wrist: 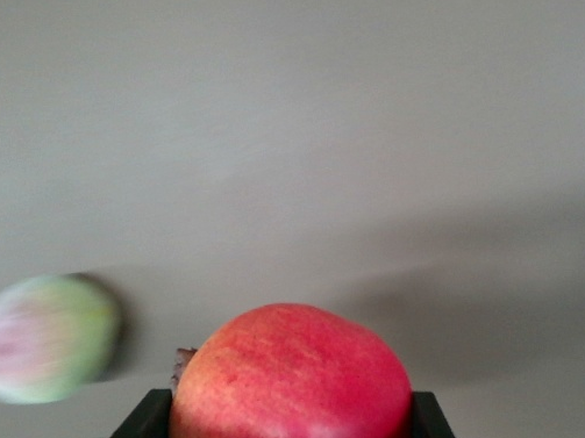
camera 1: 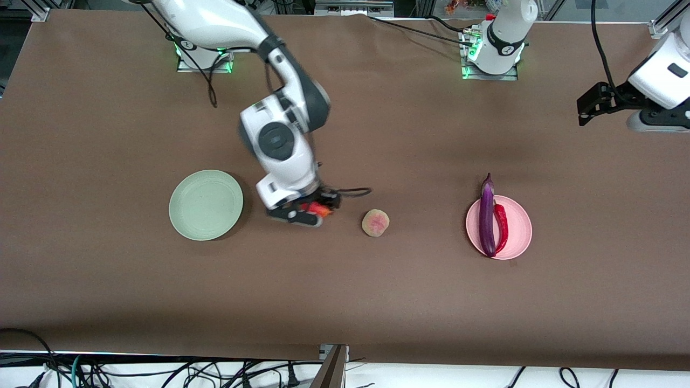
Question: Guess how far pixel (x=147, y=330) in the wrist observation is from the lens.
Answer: 32.2 cm

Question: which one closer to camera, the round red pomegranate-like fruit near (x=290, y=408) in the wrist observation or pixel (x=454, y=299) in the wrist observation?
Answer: the round red pomegranate-like fruit near (x=290, y=408) in the wrist observation

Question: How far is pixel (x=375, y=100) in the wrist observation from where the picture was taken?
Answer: 28.3 cm

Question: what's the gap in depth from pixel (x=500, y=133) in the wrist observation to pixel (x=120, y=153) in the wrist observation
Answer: 4.2 cm

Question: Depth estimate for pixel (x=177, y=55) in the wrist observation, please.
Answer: 30.1 cm

